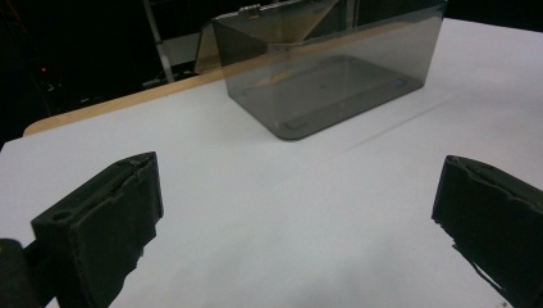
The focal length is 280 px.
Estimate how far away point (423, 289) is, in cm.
16.3
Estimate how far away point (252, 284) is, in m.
0.175
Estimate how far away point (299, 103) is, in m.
0.265
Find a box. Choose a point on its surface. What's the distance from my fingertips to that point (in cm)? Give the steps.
Where the fingertips would meet: pixel (295, 172), depth ≈ 11.4 cm
Box: pixel (323, 58), depth ≈ 25.2 cm
Forward = object depth - fingertip depth = 25.2 - 11.4 = 13.8 cm
Right of the fingertips ≈ 3.7 cm
Down from the fingertips ≈ -9.4 cm
Distance = √(forward² + right² + down²) = √(13.8² + 3.7² + (-9.4)²) = 17.1 cm
